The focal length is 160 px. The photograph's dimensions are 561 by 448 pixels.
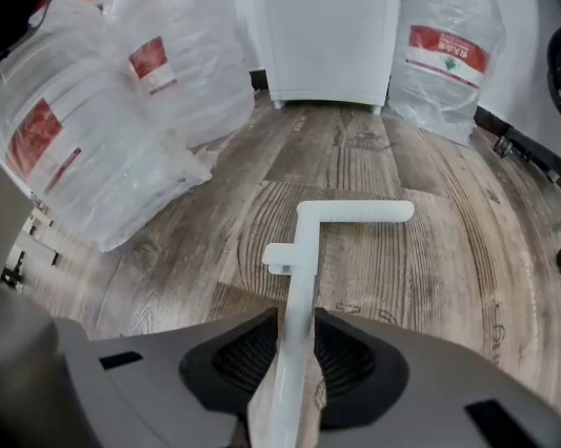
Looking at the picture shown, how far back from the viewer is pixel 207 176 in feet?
0.80

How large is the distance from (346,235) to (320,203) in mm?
43

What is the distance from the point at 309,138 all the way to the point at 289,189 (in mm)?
138

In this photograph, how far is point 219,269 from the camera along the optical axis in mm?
161

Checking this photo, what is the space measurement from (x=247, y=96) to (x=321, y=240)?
1.203ft

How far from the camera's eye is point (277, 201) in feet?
0.65

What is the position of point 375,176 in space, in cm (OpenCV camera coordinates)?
(13.1, -6.9, 19.6)

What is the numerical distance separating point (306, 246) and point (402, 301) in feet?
0.34

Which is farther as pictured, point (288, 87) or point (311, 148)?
point (288, 87)

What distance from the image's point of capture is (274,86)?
1.105 ft

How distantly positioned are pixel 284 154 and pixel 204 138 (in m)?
0.20

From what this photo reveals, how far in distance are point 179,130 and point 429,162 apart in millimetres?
469

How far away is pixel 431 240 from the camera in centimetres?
13.2

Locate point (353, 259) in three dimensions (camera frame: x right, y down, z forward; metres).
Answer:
(0.069, 0.034, 0.140)

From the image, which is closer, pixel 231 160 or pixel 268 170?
pixel 268 170

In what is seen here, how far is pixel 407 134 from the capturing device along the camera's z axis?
253 millimetres

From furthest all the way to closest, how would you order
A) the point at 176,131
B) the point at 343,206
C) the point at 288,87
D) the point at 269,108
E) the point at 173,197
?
the point at 269,108 > the point at 288,87 > the point at 176,131 > the point at 173,197 > the point at 343,206

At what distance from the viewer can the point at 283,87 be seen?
1.091 ft

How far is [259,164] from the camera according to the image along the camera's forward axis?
9.72 inches

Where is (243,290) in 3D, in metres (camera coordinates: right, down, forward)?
(-0.036, 0.063, 0.145)

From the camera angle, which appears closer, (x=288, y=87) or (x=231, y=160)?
(x=231, y=160)

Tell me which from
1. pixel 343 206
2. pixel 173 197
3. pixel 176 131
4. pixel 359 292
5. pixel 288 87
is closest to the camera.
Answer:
pixel 359 292

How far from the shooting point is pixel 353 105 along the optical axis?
0.35 meters
